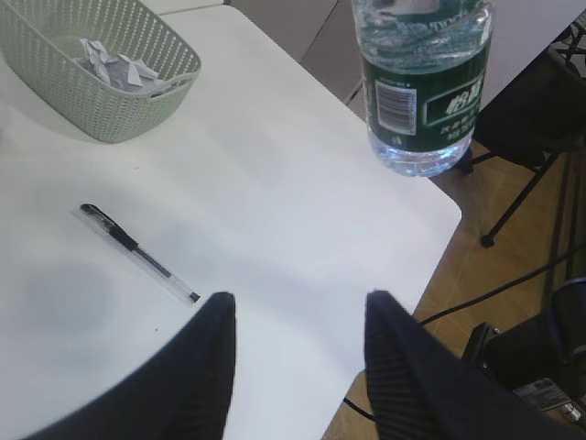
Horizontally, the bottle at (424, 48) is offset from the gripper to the right.
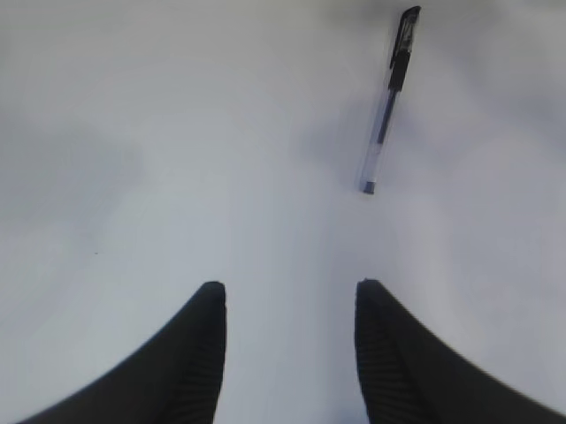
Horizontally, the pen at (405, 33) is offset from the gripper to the right.
